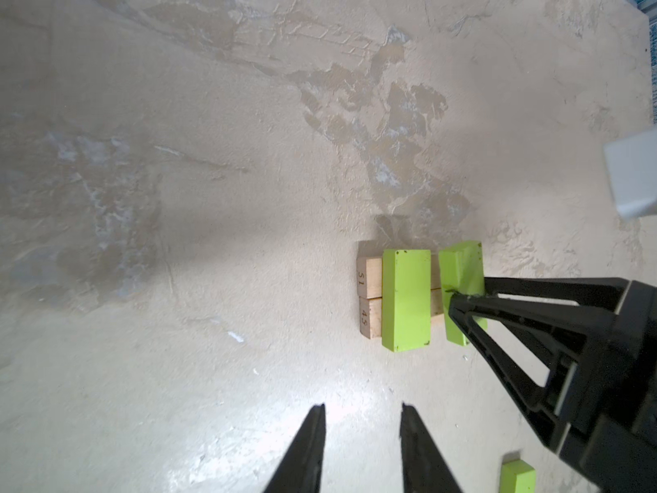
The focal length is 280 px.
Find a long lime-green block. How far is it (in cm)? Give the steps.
Pixel: (517, 473)
Edges: (500, 476), (535, 476)
Size in pixels = 535 - 500 = 35 px
Actual size ≈ 3.3 cm
Distance = focal length × actual size / size in pixels = 280 × 3.3 / 35 = 26.4 cm
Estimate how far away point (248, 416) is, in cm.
16.0
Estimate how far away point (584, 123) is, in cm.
34.7
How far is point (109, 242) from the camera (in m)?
0.132
